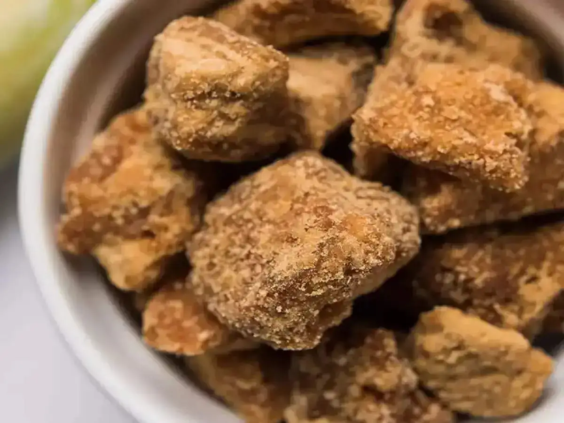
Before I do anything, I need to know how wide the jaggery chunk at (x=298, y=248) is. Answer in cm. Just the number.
2.3
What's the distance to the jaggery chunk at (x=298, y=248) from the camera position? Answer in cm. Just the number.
12.7
